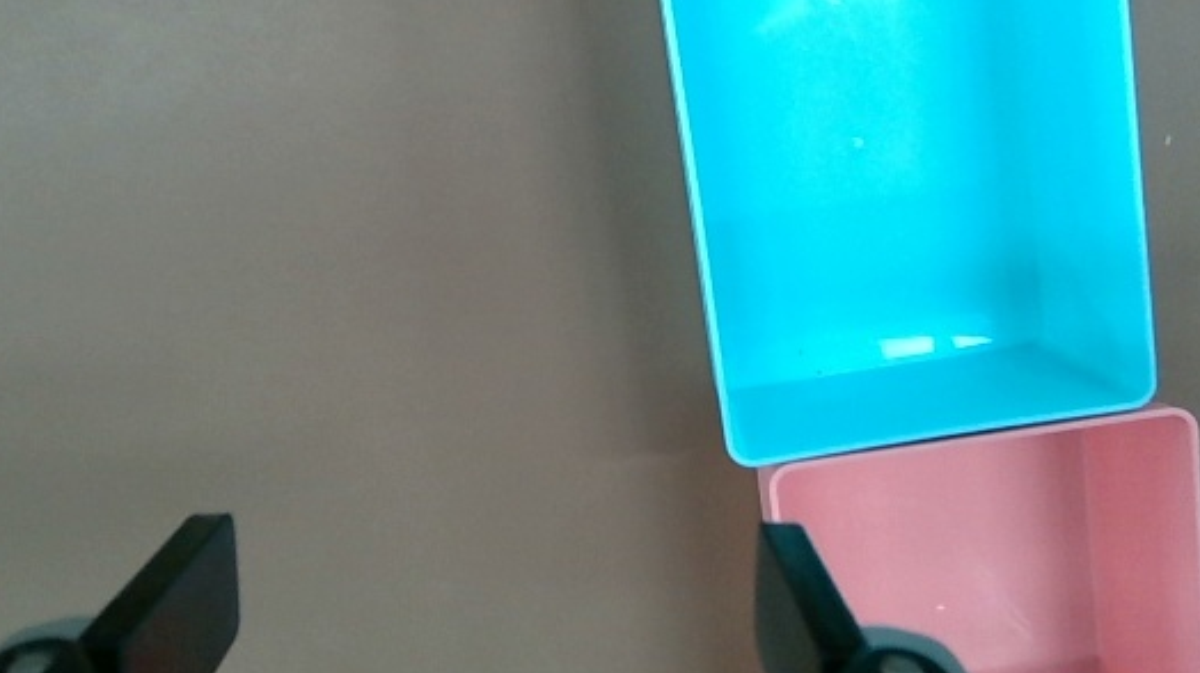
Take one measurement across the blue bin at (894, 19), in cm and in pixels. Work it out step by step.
Actual size ≈ 25.0 cm
Edges: (688, 172), (1134, 109)
Apparent size = √((1134 − 688)² + (172 − 109)²) = 450 px
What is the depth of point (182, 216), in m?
0.586
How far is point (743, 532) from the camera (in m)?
0.608
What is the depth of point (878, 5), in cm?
56.1
